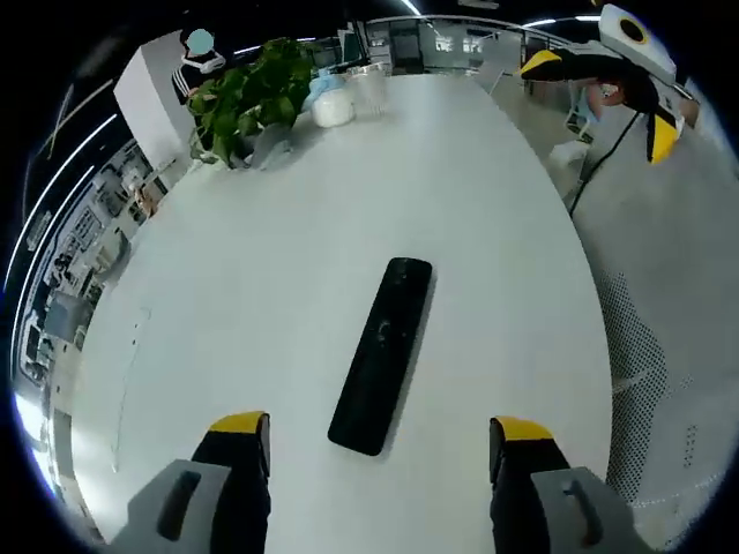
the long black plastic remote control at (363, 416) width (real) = 1.4 inches
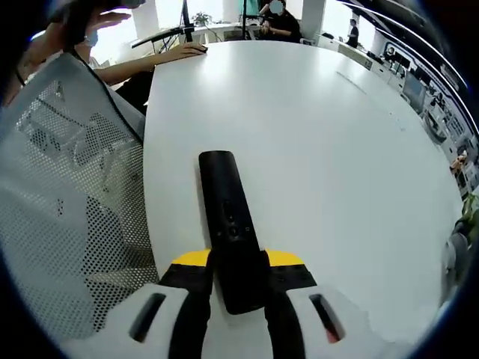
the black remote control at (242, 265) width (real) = 1.4 inches
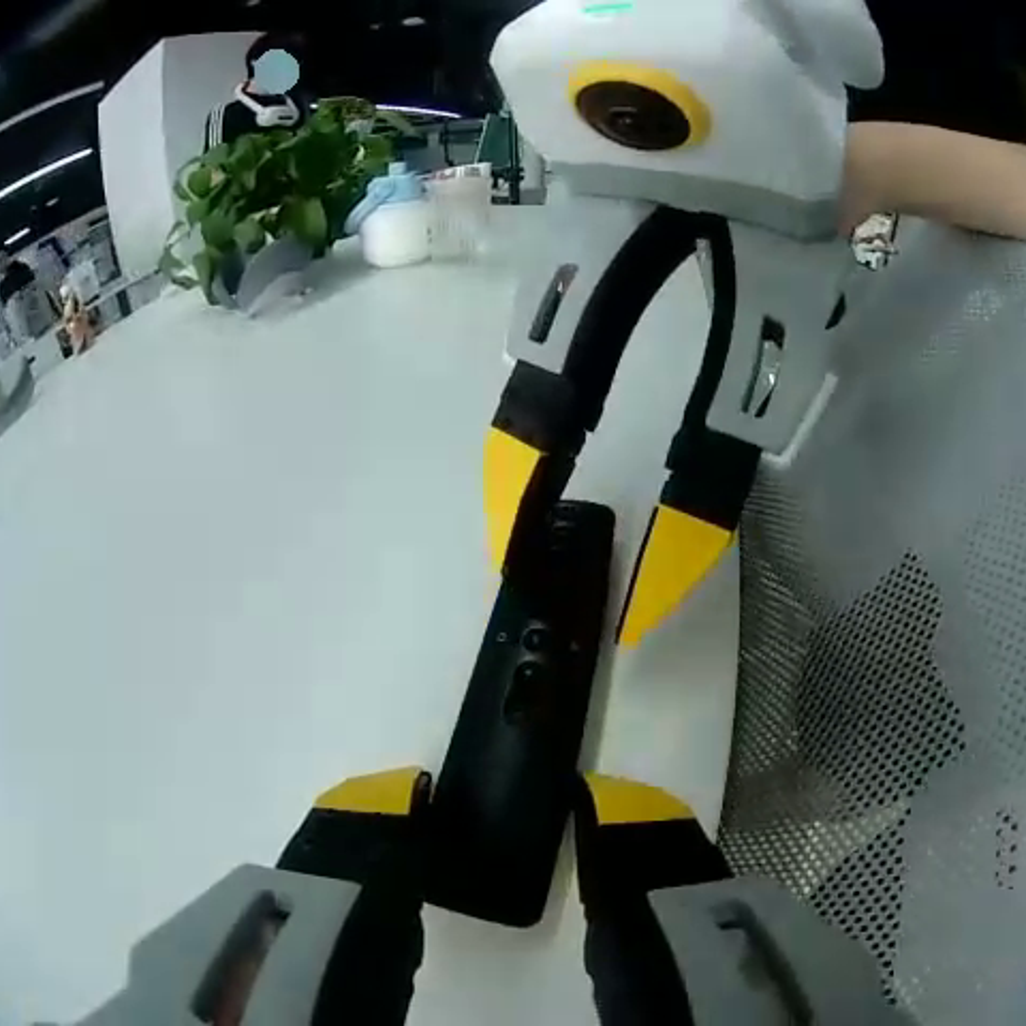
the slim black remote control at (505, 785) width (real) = 1.4 inches
